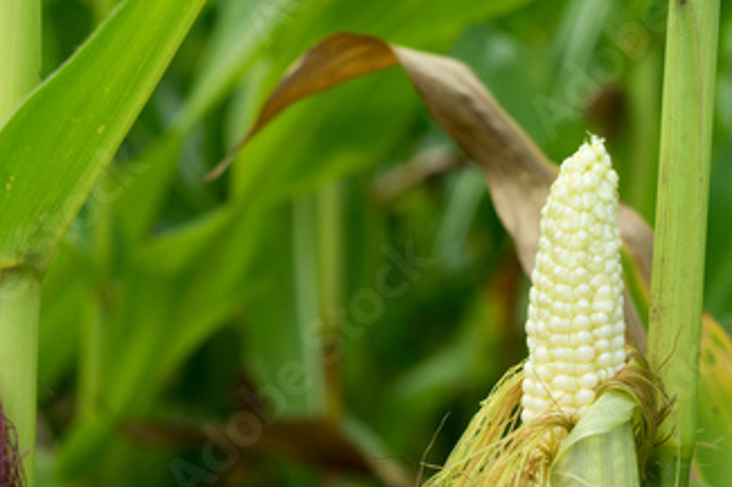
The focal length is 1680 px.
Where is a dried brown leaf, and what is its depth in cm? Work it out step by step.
Position in the image: (462, 125)
Edge pixels: (314, 48), (647, 255)
Span in pixels = √((647 − 314)² + (255 − 48)²) = 392 px
Real span ≈ 19.8 cm
Depth = focal length × real span / span in pixels = 1680 × 19.8 / 392 = 84.9 cm
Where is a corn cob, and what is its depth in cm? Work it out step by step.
Position in the image: (575, 289)
Edge pixels: (561, 411), (595, 136)
Span in pixels = √((595 − 561)² + (411 − 136)²) = 277 px
Real span ≈ 11.1 cm
Depth = focal length × real span / span in pixels = 1680 × 11.1 / 277 = 67.3 cm
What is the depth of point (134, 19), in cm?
68.1
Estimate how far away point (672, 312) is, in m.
0.69
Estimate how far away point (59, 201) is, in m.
0.69
